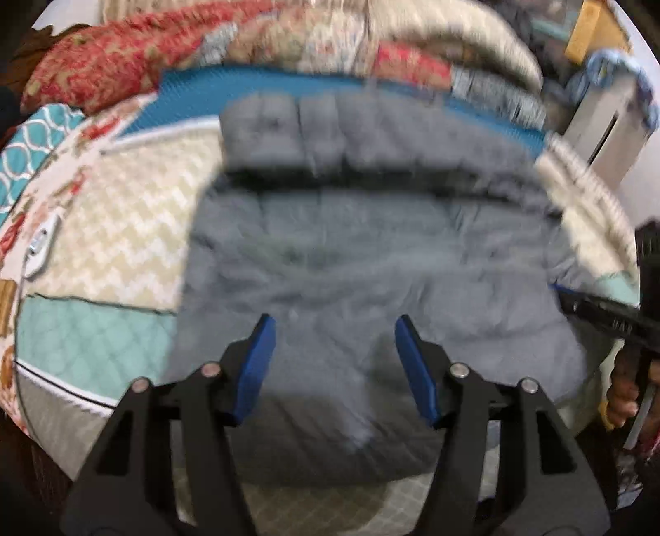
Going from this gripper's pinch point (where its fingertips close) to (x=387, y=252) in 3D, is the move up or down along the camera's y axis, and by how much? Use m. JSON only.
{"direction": "up", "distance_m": 0.043}

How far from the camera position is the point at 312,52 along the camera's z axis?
0.47 m

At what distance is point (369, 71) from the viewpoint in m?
0.51

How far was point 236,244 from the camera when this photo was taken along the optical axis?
0.626 ft

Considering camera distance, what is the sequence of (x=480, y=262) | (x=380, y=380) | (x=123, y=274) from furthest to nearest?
(x=480, y=262)
(x=123, y=274)
(x=380, y=380)

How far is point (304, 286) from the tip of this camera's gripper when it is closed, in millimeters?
56

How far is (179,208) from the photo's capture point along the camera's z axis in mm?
221

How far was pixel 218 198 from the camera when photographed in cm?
21.3

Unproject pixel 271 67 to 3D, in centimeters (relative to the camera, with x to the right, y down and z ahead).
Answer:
(-14.8, -48.3, 48.3)

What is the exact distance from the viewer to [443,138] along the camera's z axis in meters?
0.27

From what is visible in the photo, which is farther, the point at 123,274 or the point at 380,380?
the point at 123,274

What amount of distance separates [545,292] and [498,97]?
0.73 meters

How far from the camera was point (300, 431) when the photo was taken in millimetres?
120

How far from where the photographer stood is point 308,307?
0.17 meters

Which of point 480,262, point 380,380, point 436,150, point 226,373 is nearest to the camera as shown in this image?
point 226,373

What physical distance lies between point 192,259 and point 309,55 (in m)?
0.59

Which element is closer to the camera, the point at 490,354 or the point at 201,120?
the point at 490,354

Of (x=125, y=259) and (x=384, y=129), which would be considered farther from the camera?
(x=384, y=129)

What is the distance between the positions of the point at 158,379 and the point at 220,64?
26.32 inches

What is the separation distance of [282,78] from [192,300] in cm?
56.4

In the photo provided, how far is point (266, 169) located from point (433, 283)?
0.575 feet

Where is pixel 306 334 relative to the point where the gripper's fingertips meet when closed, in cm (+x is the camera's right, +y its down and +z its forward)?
(-1.6, 1.2, 2.8)

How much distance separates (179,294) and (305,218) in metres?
0.12

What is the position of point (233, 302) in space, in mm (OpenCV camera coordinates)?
(-68, 28, 166)

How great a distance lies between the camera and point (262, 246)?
19.4cm

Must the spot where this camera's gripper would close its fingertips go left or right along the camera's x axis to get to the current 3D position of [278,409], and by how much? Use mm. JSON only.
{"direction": "left", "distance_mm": 31}

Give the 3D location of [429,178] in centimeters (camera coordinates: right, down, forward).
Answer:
(10.3, -8.8, 24.4)
